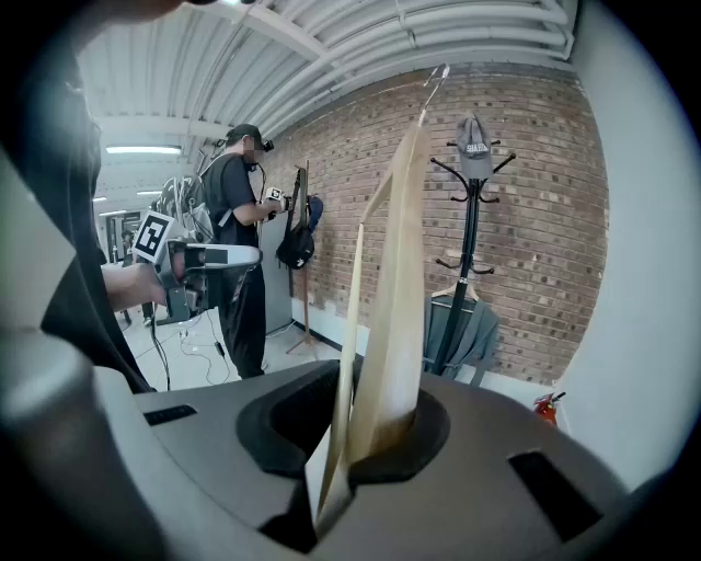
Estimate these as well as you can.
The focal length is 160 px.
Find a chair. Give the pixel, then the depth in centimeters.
This photo doesn't show any chair.
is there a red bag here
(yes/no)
No
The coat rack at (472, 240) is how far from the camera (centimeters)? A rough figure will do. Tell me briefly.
Roughly 64 centimeters.
